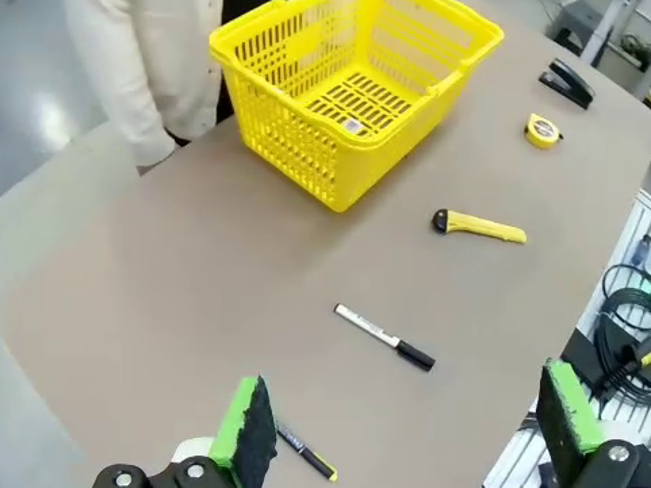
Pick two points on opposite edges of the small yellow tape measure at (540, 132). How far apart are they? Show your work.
Real size ~ 6.4 cm
Opposite edges: (526, 125), (558, 141)
Size in the image = sqrt((558 - 526)**2 + (141 - 125)**2) = 36 px
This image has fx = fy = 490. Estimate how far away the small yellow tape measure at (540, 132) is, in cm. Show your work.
Distance = focal length * real size / size in the image = 490 * 6.4 / 36 = 87.1 cm
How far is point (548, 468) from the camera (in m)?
0.678
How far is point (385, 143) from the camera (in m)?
0.553
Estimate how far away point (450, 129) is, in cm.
80.0
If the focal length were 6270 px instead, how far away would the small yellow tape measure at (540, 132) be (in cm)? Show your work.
Distance = focal length * real size / size in the image = 6270 * 6.4 / 36 = 1114.7 cm
